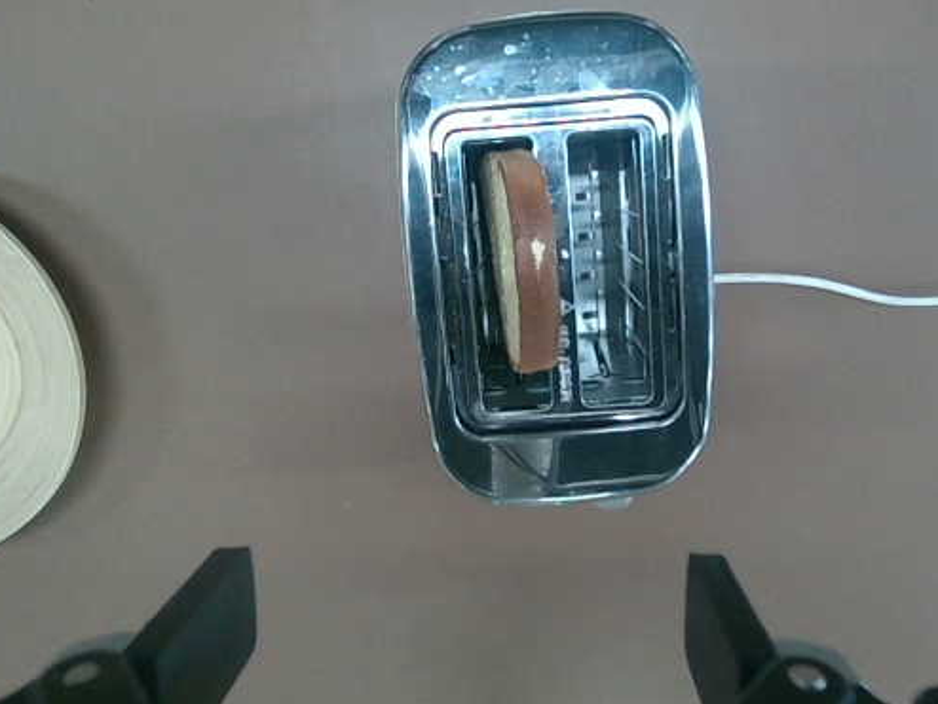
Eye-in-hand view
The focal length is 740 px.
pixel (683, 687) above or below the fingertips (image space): Below
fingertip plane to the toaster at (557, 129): 0.211 meters
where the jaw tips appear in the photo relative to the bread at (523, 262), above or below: Below
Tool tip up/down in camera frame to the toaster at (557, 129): Up
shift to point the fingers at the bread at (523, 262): 0.011 meters right and 0.058 meters up
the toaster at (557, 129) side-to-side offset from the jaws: 0.028 meters right
